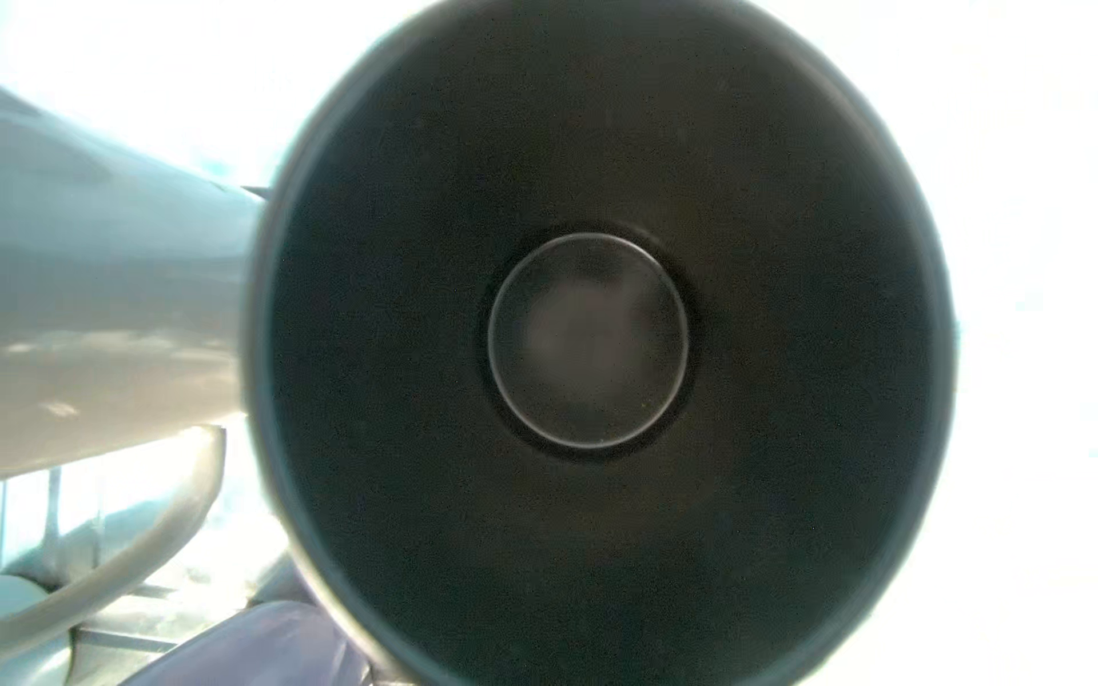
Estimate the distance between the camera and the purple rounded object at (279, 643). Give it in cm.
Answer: 13.8
